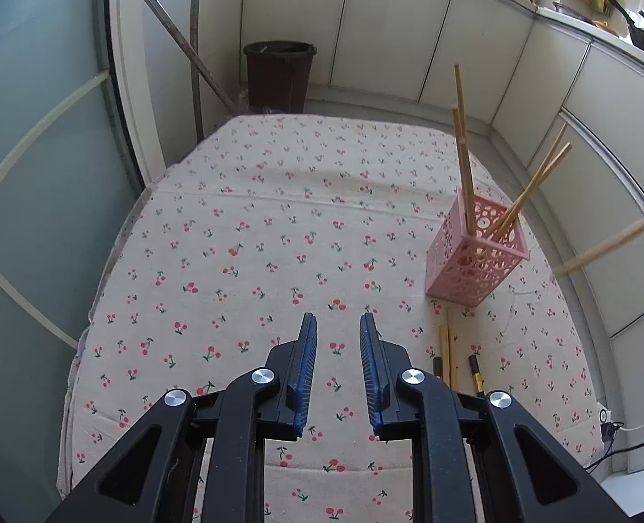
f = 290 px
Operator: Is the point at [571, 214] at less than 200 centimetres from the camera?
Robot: yes
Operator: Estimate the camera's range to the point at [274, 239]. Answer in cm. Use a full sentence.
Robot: The estimated depth of the point at [274, 239] from the camera is 32.9 centimetres.
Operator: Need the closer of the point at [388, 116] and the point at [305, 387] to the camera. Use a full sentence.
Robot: The point at [388, 116] and the point at [305, 387] differ in depth, and the closer of them is the point at [305, 387].
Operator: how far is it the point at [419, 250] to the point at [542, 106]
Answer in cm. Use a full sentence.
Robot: The segment joining the point at [419, 250] and the point at [542, 106] has a length of 102.6 centimetres.
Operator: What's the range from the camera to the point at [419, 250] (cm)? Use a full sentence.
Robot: The distance from the camera to the point at [419, 250] comes out to 34.3 centimetres.
